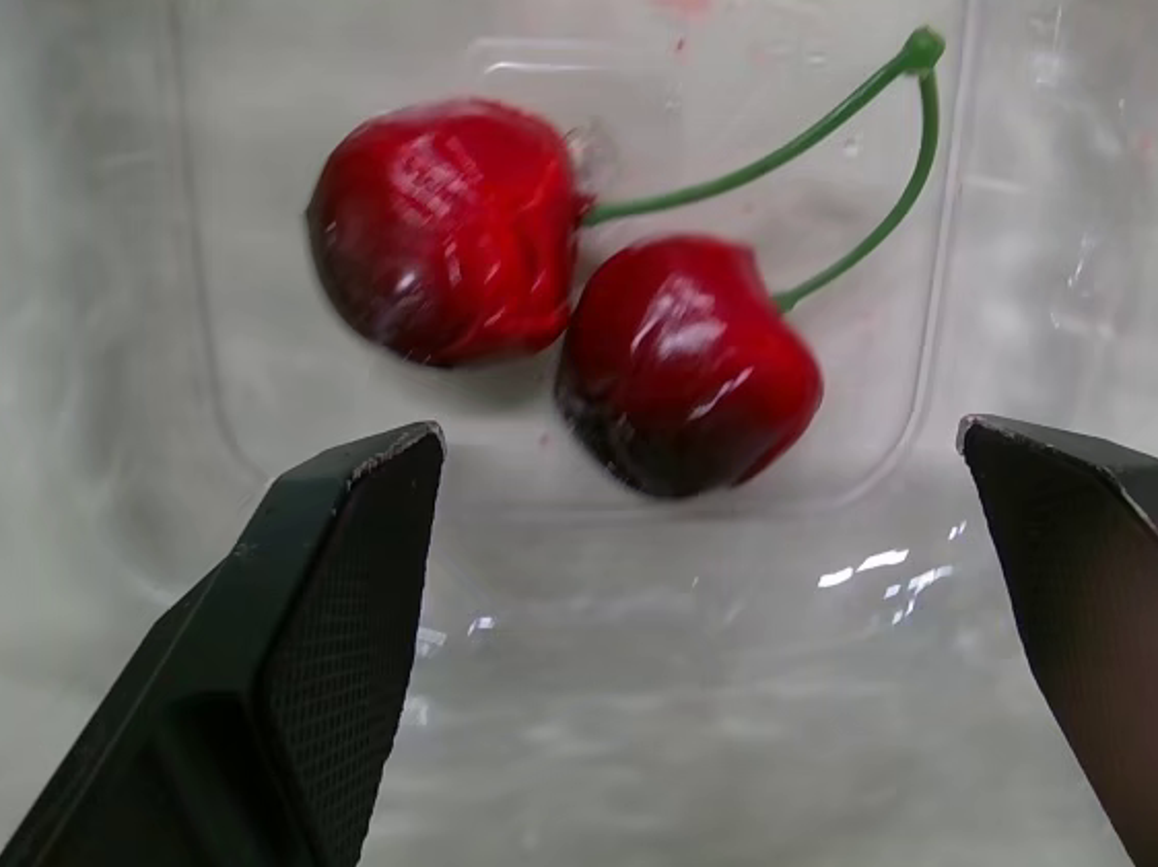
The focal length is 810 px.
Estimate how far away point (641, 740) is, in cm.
13.0
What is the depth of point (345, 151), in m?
0.09
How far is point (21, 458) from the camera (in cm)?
10.7
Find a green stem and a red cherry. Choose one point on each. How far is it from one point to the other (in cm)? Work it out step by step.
Green stem: pixel (924, 48), depth ≈ 11.0 cm
Red cherry: pixel (685, 384), depth ≈ 9.5 cm
Difference in the image plane ≈ 5.7 cm
Depth difference = 11.0 − 9.5 = 1.5 cm
Distance = √(difference in the image plane² + depth difference²) = √(5.7² + 1.5²) = 5.9 cm
